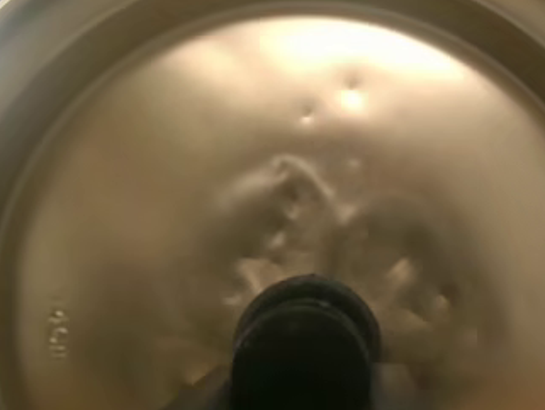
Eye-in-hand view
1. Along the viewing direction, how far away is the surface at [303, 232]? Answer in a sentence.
The estimated depth of the surface at [303, 232] from the camera is 14.6 centimeters.
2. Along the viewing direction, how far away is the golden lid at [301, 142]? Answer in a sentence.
The estimated depth of the golden lid at [301, 142] from the camera is 14.8 centimeters.
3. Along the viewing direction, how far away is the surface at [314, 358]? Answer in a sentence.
The estimated depth of the surface at [314, 358] from the camera is 11.7 centimeters.
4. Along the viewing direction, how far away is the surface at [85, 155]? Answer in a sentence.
The estimated depth of the surface at [85, 155] from the camera is 15.6 centimeters.
